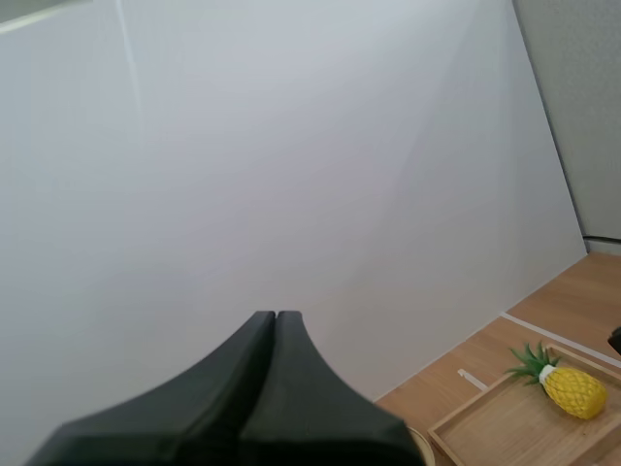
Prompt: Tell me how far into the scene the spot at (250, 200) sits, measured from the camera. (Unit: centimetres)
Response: ~62.0 cm

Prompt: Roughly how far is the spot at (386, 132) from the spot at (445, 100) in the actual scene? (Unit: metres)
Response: ~0.137 m

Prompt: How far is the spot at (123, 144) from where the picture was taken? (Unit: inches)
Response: ~22.0 in

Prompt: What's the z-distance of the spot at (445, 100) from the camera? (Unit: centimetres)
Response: ~70.4 cm

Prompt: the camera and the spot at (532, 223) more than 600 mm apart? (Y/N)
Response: Y

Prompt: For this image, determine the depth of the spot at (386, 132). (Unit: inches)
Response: ~26.7 in

